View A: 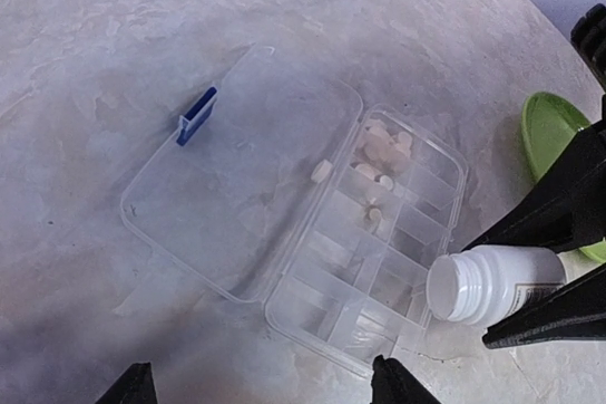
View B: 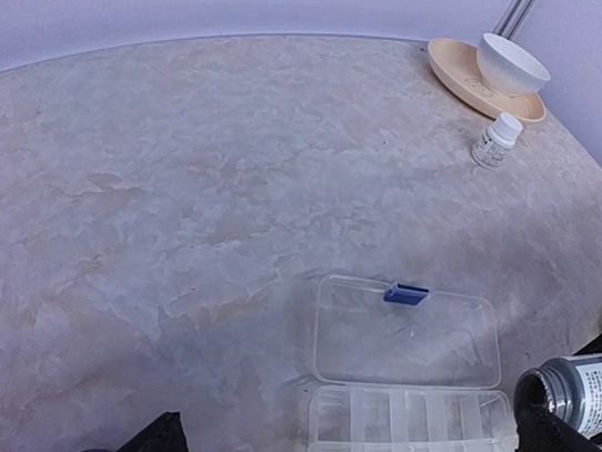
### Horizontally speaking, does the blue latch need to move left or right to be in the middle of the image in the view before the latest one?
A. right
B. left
A

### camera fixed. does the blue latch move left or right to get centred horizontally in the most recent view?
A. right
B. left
B

